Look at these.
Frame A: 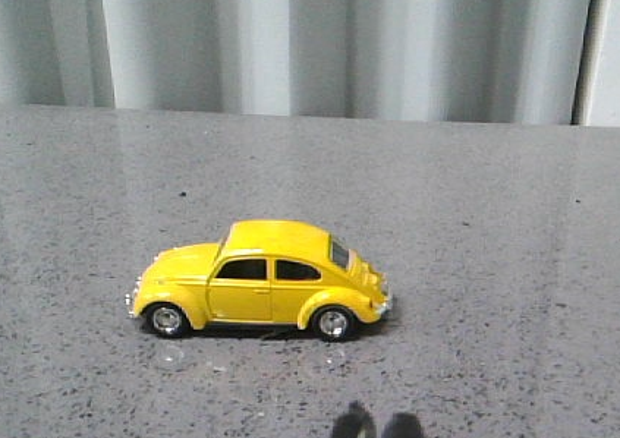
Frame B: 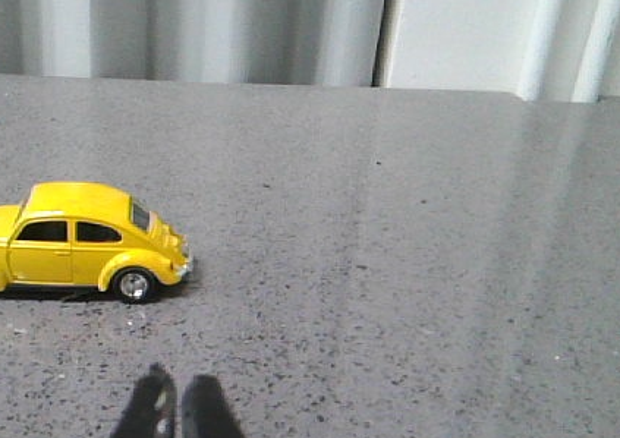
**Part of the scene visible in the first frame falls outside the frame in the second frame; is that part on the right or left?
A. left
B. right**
A

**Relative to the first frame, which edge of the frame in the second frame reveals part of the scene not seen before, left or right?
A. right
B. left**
A

